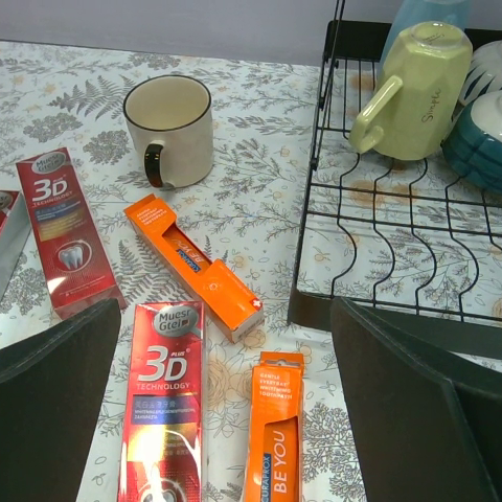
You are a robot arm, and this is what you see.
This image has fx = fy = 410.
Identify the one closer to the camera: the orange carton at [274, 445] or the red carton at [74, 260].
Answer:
the orange carton
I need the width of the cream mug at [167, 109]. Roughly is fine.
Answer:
8 centimeters
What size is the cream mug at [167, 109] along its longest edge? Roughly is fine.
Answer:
12 centimeters
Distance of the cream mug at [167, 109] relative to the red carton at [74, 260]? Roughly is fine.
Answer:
19 centimeters
